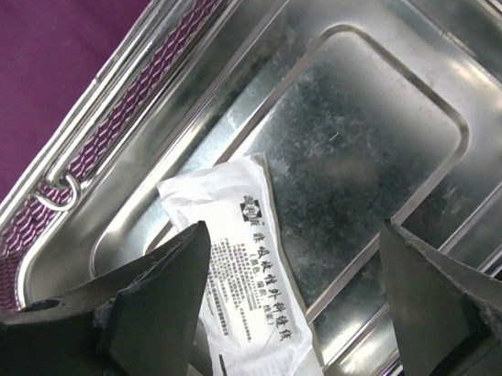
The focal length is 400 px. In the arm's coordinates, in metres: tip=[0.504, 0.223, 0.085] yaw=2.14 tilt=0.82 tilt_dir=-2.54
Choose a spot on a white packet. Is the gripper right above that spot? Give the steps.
White packet: at (252, 315)
Where the gripper would land: (298, 209)
Offset right in the picture: about -0.025 m
Offset up in the picture: about -0.060 m
Picture right, in the arm's axes = (cos(yaw), sin(yaw)) = (cos(2.14), sin(2.14)) = (-0.539, 0.842)
Picture up, in the arm's axes = (-sin(yaw), cos(yaw)) = (-0.842, -0.539)
Move = offset right * picture right + offset up * picture up = -0.025 * (-0.539, 0.842) + (-0.060) * (-0.842, -0.539) = (0.064, 0.011) m
New position = tip + move = (0.504, 0.223) + (0.064, 0.011) = (0.568, 0.234) m
Distance to move = sqrt(0.064^2 + 0.011^2) = 0.065 m
Lined up (within 0.02 m)? 0.065 >= 0.02, so no
